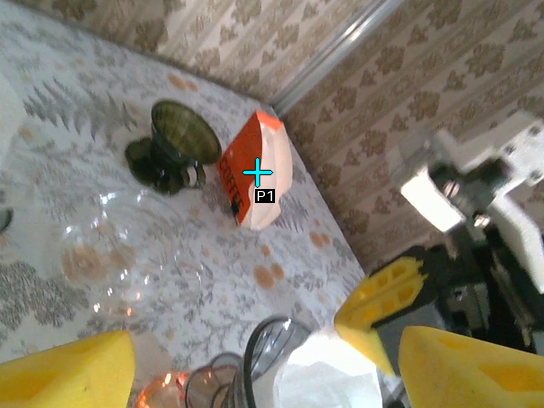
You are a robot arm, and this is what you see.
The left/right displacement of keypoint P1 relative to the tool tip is 0.3 in to the left.
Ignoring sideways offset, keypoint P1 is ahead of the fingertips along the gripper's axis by 16.7 in.
